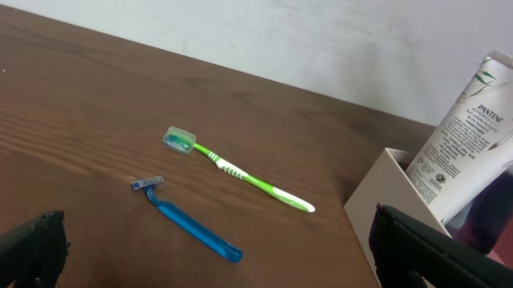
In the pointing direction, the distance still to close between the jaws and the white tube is 13 centimetres.
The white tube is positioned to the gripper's right.
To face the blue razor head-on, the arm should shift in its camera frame down.
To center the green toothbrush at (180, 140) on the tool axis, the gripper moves 4 centimetres left and 12 centimetres down.
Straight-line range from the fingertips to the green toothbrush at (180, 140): 28 centimetres.
